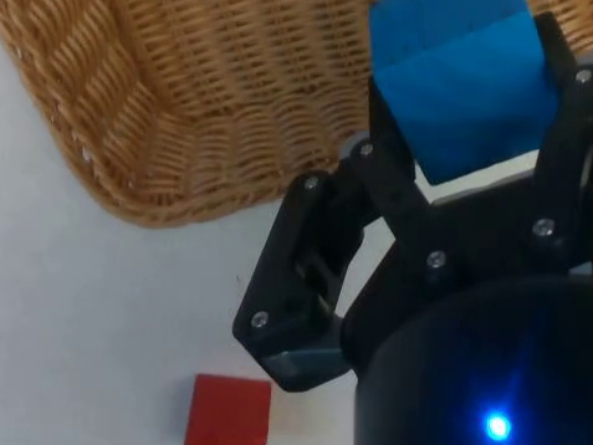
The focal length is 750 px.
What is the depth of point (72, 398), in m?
0.503
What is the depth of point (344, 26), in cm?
37.1
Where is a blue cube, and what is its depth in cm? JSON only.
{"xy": [465, 97], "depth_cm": 19.9}
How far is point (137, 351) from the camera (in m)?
0.486
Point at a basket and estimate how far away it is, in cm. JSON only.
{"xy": [91, 82], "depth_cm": 34.8}
